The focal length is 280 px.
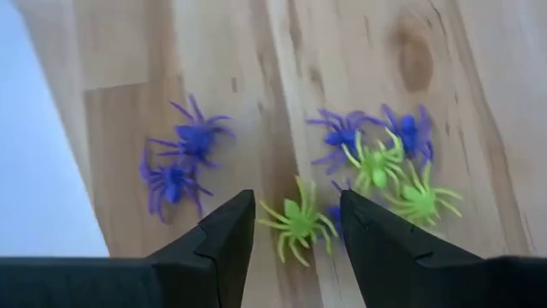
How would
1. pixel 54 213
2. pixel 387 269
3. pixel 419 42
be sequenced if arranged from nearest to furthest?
1. pixel 387 269
2. pixel 54 213
3. pixel 419 42

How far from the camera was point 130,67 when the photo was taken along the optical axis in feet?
0.403

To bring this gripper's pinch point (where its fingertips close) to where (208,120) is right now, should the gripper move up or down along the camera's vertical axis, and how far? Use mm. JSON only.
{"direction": "up", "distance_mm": 35}

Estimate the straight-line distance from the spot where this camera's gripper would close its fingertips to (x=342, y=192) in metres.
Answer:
0.018

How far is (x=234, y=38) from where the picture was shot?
12.8cm

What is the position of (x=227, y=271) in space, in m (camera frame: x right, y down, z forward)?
(-0.011, 0.028, 0.066)

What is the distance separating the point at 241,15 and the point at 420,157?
0.106 metres

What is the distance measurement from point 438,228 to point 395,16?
4.02 inches

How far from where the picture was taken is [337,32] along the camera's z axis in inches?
5.17

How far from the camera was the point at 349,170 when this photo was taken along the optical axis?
123 mm

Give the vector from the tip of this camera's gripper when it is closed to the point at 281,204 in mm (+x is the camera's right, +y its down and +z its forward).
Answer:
(-7, 2, 10)

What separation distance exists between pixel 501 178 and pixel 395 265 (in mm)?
99

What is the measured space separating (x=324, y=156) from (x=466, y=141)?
6.8 centimetres

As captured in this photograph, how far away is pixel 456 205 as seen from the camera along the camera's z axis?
12.5cm

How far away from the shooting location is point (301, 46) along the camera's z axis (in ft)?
0.424

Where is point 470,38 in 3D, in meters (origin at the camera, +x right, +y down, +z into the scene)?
(0.097, -0.058, 0.135)

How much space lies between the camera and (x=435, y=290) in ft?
0.174

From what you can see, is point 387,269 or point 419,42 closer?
point 387,269

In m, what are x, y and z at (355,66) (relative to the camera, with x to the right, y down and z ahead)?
(0.038, -0.042, 0.130)

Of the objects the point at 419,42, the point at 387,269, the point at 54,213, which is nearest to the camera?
the point at 387,269

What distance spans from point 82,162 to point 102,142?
0.012 meters

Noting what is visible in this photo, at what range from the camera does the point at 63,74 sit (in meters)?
0.120

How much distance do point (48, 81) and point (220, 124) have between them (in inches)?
3.05

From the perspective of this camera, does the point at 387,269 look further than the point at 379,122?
No

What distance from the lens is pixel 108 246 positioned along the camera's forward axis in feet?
0.371

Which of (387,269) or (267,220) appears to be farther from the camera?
(267,220)

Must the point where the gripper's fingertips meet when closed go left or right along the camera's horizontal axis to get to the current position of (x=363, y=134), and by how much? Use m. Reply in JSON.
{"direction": "right", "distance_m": 0.030}
